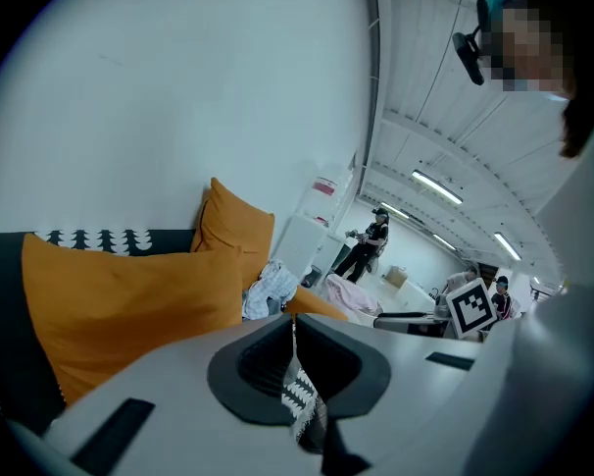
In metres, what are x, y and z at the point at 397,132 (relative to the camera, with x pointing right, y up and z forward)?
(1.743, 1.835, 1.979)

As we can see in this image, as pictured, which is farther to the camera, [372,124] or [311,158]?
[372,124]

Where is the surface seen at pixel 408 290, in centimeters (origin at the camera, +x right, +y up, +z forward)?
(300.2, -138.1, 334.4)

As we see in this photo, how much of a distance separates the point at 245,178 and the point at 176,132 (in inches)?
12.65

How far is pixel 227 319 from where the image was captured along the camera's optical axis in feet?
1.03

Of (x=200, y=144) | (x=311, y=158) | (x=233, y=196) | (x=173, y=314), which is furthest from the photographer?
(x=311, y=158)

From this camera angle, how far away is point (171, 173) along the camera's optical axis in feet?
1.03

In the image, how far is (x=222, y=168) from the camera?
0.46 m

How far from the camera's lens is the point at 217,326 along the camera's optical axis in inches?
11.00

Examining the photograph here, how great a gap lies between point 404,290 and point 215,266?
468.2 centimetres

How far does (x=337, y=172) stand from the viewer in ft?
3.46

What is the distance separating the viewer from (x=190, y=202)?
1.350 ft

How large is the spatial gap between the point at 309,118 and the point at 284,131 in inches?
9.34

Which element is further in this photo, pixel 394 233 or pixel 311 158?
pixel 394 233

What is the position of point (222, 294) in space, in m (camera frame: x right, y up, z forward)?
(-0.173, -0.133, 0.311)

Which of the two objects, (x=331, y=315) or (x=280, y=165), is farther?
(x=280, y=165)

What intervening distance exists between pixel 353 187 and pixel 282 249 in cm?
423.1

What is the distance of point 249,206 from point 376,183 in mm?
5141

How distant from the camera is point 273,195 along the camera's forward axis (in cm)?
82.6

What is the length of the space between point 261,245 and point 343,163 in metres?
1.77

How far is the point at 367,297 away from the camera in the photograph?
1.03 meters

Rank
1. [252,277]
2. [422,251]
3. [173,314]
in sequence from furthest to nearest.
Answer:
[422,251] > [252,277] > [173,314]

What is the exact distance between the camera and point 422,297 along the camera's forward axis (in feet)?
8.69
